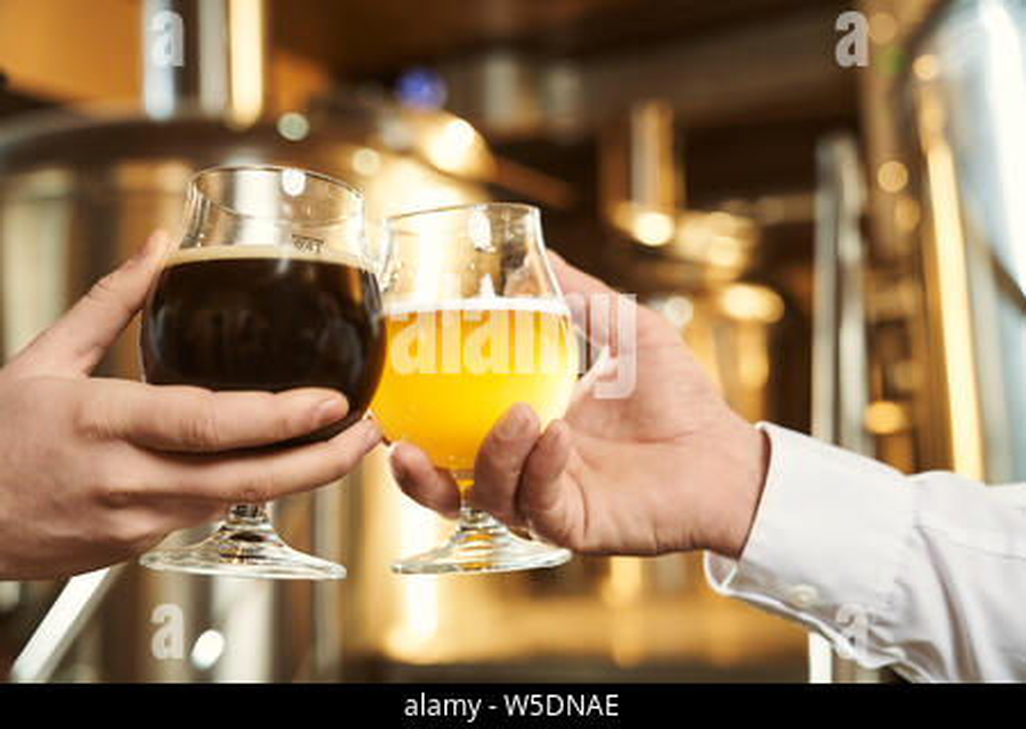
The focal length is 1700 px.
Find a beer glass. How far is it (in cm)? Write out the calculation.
Pixel: (263, 326)
Edge pixels: (245, 572), (277, 167)
Apparent size = √((277 - 245)² + (572 - 167)²) = 406 px
Real size ≈ 15.3 cm
Distance = focal length × real size / apparent size = 1700 × 15.3 / 406 = 64.1 cm
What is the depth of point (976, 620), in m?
0.801
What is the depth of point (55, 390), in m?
0.625
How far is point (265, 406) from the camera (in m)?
0.598
